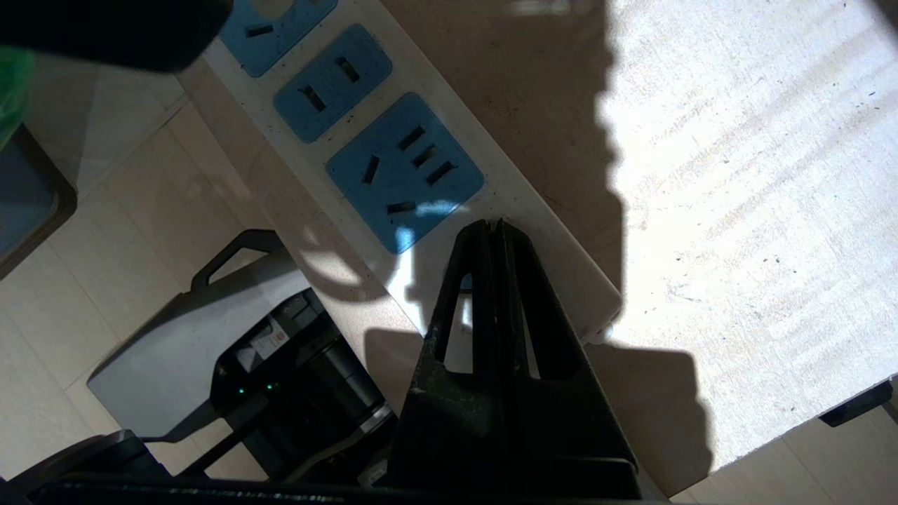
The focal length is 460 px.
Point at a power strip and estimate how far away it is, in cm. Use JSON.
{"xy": [403, 169], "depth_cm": 14.2}
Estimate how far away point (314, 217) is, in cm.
16.0
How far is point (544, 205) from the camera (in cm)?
13.7
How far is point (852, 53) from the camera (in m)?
0.126
